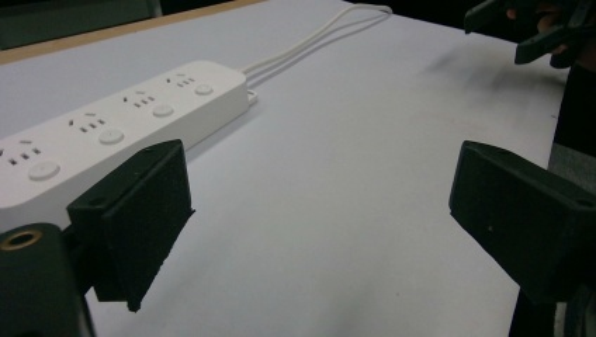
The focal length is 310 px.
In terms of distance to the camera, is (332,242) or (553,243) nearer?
(553,243)

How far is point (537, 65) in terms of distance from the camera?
1.431 feet

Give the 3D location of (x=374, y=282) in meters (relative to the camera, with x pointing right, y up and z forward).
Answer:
(0.043, -0.065, 0.172)

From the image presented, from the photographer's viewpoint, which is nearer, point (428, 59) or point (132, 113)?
point (132, 113)

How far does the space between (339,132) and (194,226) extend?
0.500ft

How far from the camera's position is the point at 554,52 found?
1.226 ft

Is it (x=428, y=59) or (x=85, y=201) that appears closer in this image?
(x=85, y=201)

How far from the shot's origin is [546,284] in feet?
0.218

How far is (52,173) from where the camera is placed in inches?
6.76

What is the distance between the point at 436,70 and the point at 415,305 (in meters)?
0.335

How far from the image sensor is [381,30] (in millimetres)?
518

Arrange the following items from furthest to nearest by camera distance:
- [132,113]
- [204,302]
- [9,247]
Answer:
[132,113] → [204,302] → [9,247]

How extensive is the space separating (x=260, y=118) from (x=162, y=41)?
0.234 m

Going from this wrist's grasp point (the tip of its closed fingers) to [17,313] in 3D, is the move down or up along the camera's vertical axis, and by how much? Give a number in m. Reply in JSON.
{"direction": "down", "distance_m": 0.020}

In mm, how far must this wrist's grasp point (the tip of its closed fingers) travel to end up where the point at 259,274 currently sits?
89

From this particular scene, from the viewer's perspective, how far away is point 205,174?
230 millimetres

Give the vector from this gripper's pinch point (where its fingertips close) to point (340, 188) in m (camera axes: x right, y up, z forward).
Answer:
(0.022, -0.013, 0.116)

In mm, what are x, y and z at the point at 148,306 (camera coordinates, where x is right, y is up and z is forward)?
(-77, -71, 155)

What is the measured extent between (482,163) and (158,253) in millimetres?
91

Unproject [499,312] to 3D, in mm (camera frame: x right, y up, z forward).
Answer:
(109, -78, 163)

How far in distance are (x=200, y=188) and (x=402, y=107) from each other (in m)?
0.223

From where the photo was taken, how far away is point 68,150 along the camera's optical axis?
0.188 meters

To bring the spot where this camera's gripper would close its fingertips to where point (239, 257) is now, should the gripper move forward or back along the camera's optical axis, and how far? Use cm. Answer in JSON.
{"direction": "forward", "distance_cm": 6.8}

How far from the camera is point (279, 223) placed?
200 millimetres

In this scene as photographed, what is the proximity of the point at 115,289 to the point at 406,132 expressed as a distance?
270 millimetres

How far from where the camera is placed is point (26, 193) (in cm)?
16.2

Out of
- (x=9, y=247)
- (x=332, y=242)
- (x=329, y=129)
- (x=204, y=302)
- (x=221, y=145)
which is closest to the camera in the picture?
(x=9, y=247)
